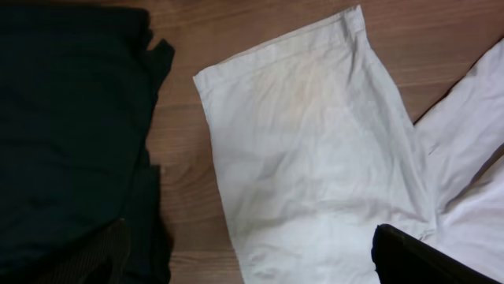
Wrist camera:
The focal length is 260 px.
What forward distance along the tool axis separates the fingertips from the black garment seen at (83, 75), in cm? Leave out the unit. 29.0
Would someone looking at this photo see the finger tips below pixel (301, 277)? no
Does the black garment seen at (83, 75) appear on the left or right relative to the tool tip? left
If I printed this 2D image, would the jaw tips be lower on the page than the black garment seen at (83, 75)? yes
